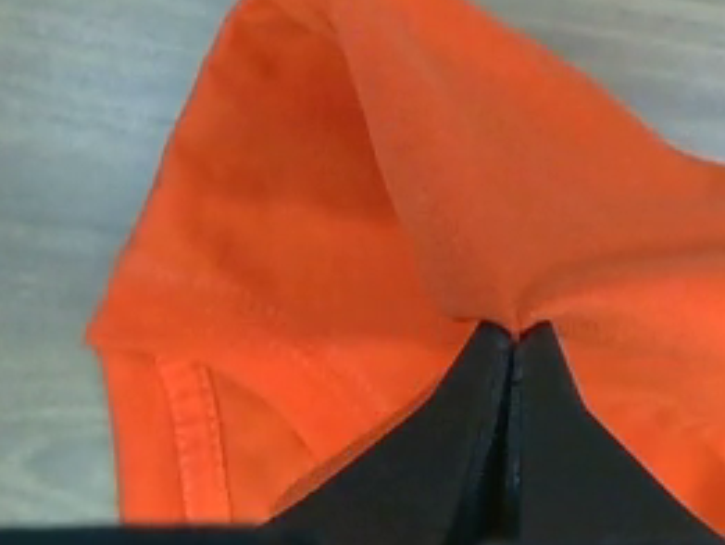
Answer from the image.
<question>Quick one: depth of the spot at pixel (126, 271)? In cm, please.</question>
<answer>28.4 cm.</answer>
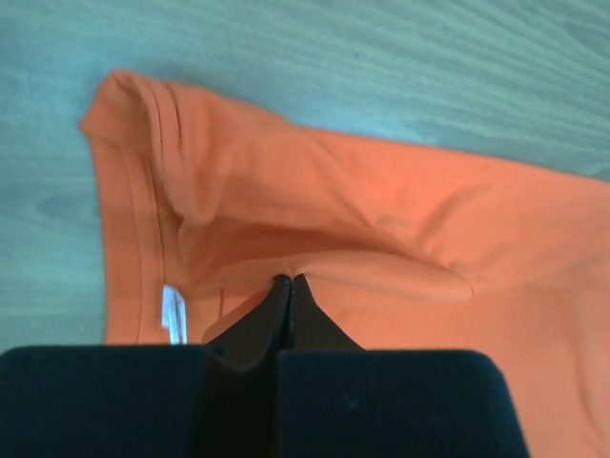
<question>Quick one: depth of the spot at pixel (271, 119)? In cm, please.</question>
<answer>19.7 cm.</answer>
